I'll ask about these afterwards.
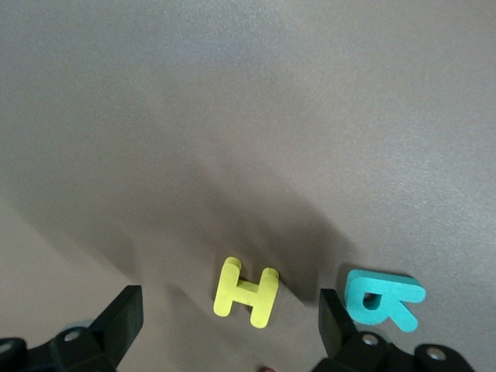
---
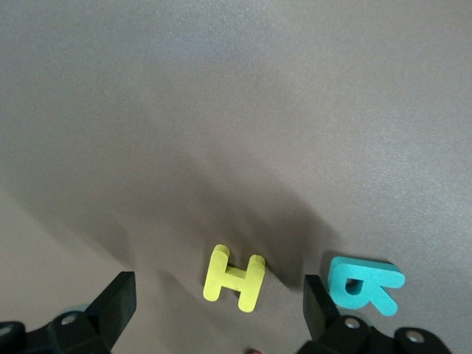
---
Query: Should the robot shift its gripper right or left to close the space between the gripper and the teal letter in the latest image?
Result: Right.
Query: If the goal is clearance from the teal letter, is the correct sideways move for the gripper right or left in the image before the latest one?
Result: Left.
